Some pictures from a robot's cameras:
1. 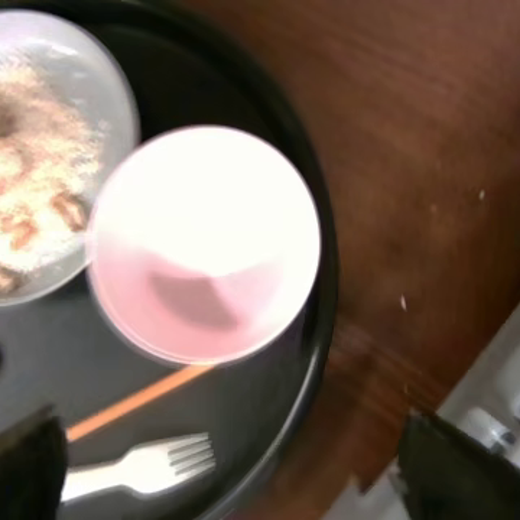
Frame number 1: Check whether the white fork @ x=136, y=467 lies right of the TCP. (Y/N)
N
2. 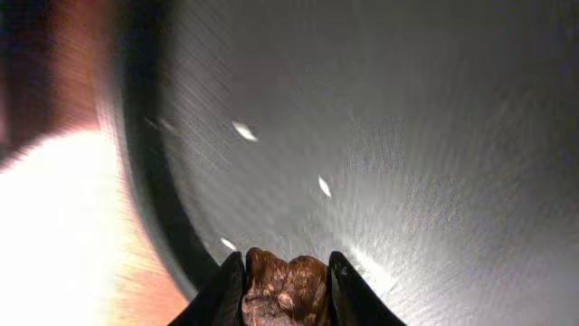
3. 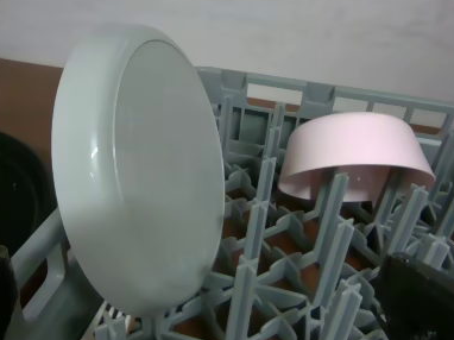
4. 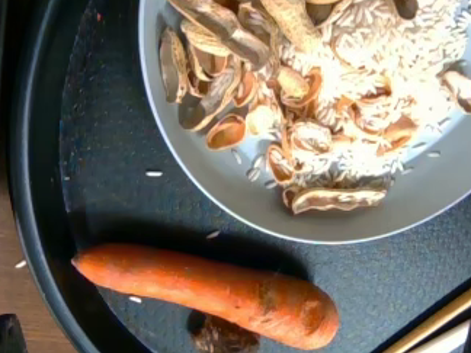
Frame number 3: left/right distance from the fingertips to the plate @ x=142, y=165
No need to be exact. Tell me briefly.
Something like 29 mm left.
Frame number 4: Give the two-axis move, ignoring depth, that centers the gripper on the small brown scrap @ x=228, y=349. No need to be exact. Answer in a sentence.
It needs 10 mm left and 109 mm down.
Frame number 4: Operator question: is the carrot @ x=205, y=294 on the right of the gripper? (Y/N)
N
